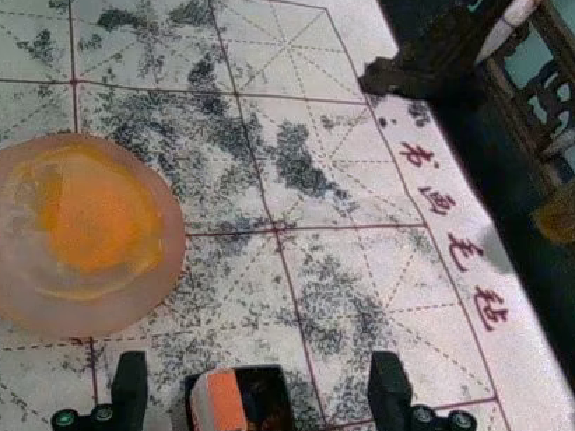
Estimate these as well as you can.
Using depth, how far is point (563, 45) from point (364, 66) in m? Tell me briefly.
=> ~0.137 metres
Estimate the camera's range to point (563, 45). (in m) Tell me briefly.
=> Estimated at 0.308 metres.
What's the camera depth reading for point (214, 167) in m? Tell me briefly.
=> Depth: 0.307 metres.
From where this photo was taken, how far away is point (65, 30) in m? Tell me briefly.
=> About 0.316 metres.
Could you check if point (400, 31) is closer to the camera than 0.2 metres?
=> Nope.
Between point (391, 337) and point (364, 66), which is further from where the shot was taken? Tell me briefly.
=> Point (364, 66) is the farther one.
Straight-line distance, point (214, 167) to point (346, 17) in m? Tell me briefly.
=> Somewhere around 0.201 metres.
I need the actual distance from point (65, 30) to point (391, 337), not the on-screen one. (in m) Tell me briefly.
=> Approximately 0.256 metres.
